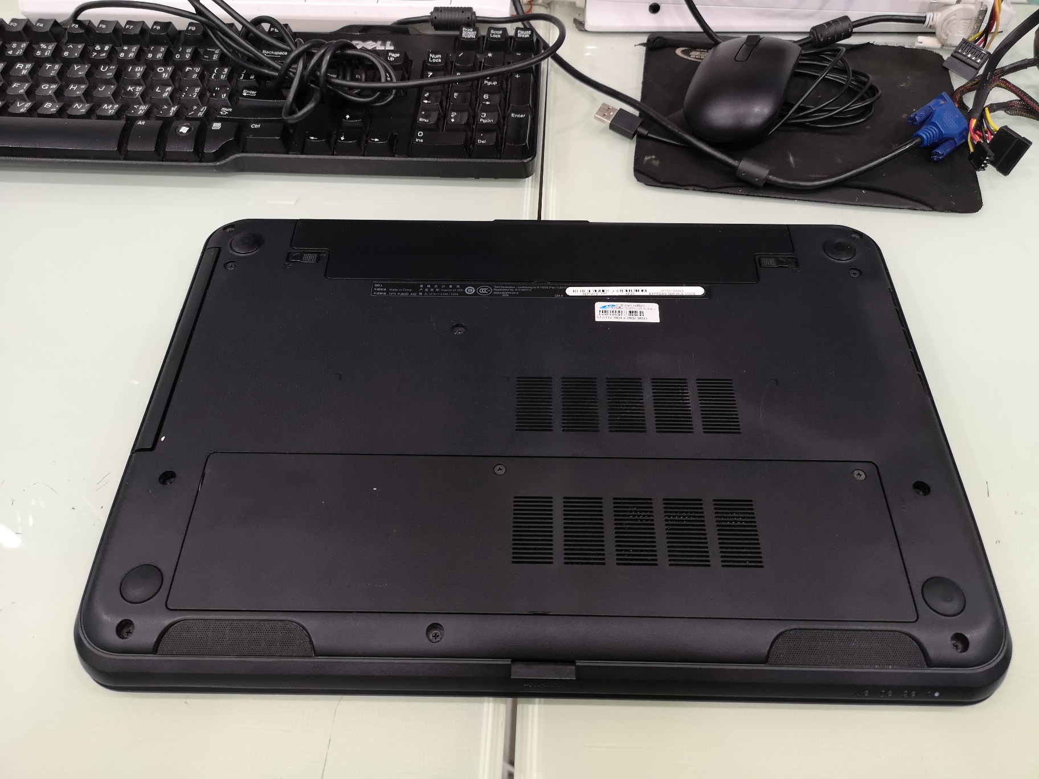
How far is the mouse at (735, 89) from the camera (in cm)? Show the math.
Opposite edges: (755, 35), (716, 142)
Actual size ≈ 7.5 cm
Size in pixels = √((755 - 716)² + (142 - 35)²) = 114 px
Focal length ≈ 810 px
Depth = focal length × actual size / size in pixels = 810 × 7.5 / 114 = 53.3 cm
